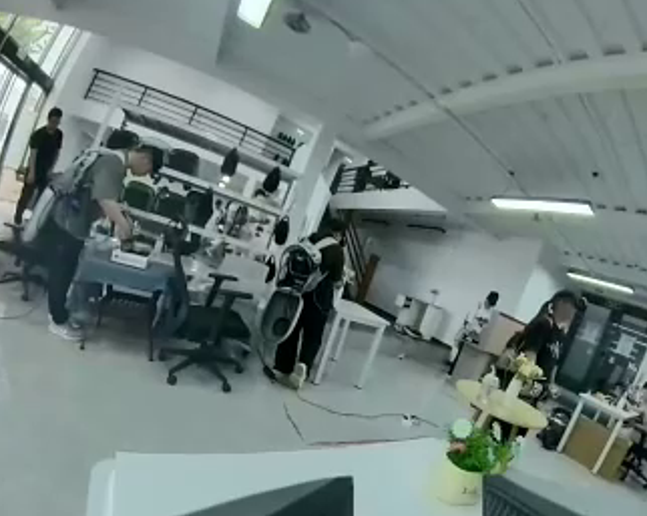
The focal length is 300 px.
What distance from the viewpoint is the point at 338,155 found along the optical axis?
265.62 inches

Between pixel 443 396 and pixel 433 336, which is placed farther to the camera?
pixel 433 336

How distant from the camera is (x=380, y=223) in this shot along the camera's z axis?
5858 millimetres

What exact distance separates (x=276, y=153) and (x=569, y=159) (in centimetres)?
783.3

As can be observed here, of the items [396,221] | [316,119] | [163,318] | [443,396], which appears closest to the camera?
[163,318]

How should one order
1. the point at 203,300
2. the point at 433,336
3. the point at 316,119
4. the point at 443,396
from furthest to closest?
the point at 433,336 > the point at 316,119 > the point at 443,396 > the point at 203,300

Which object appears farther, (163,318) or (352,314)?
(352,314)

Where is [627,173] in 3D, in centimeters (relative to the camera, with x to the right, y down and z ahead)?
(252.5, -91.9, 183.3)

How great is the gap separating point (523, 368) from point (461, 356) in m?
2.794

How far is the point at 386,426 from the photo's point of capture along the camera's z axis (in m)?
2.160

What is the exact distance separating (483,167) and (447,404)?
9.411ft

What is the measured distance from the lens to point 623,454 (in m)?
1.604

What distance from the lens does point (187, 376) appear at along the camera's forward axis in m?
2.145

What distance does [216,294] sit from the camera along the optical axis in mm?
2510

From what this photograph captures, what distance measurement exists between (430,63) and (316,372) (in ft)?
9.234

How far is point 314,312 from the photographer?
2.511 meters

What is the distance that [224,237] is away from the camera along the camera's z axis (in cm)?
316.5

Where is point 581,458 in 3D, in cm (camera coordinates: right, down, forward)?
(263.4, 206.0, 195.2)

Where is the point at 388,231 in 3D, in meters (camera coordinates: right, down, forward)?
(1.191, -0.510, 5.669)

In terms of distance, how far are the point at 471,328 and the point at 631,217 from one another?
2595mm

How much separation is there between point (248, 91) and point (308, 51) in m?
0.911

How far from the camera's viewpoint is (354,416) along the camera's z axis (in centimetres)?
222.2

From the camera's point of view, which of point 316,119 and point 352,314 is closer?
point 352,314
